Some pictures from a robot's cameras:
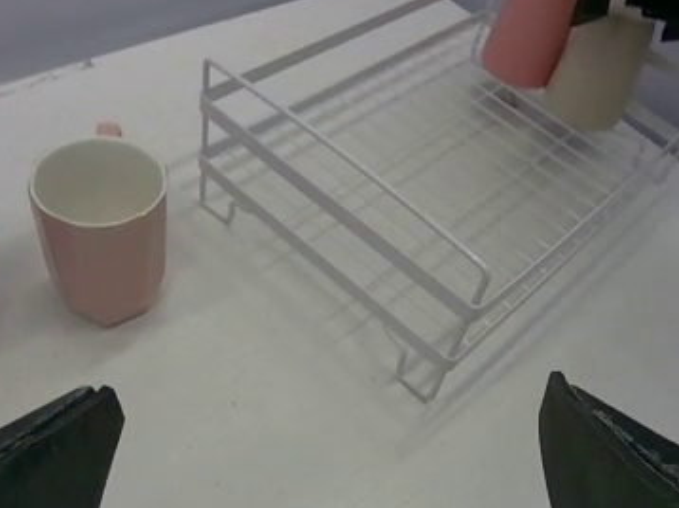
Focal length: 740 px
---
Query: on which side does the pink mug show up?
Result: Left
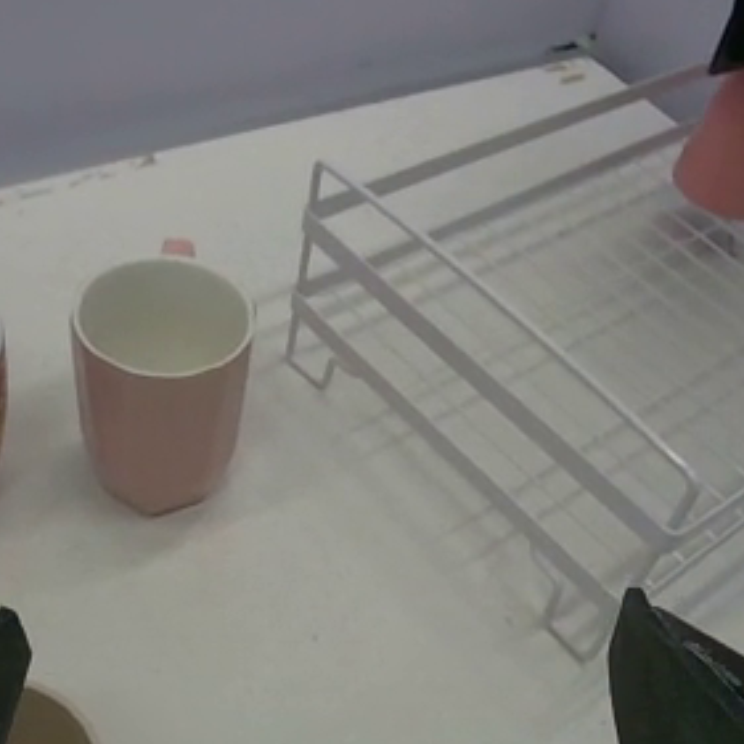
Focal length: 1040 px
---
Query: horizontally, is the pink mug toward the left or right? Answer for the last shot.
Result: Left
